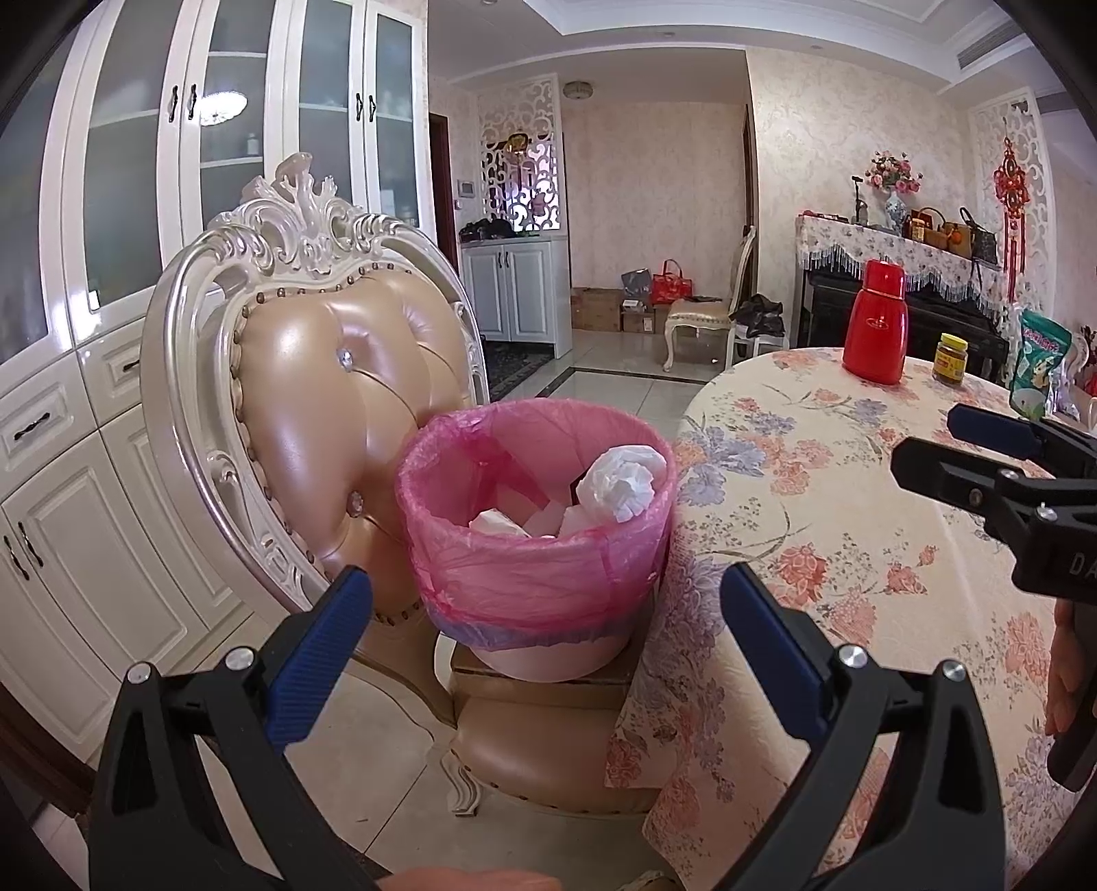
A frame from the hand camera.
Query: How is the red flask positioned relative to the camera? Give its x, y, z in inches, where the axes are x right, y down, z forward.
Result: (24.3, -7.2, 23.9)
